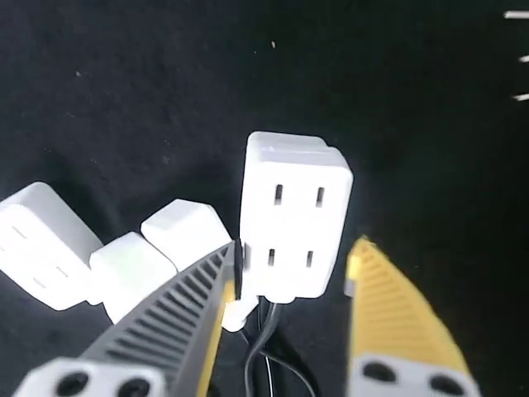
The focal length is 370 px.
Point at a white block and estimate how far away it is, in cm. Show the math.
Location: (46, 244)
Edges: (17, 283), (82, 222)
Size in the image = √((82 − 17)² + (283 − 222)²) = 89 px
Real size ≈ 3.4 cm
Distance from the camera = focal length × real size / size in the image = 370 × 3.4 / 89 = 14.1 cm
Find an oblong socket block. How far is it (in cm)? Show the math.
Location: (131, 269)
Edges: (100, 291), (153, 248)
Size in the image = √((153 − 100)² + (291 − 248)²) = 68 px
Real size ≈ 2.4 cm
Distance from the camera = focal length × real size / size in the image = 370 × 2.4 / 68 = 13.1 cm
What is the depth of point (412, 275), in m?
0.167
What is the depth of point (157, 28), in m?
0.129
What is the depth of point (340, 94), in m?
0.136
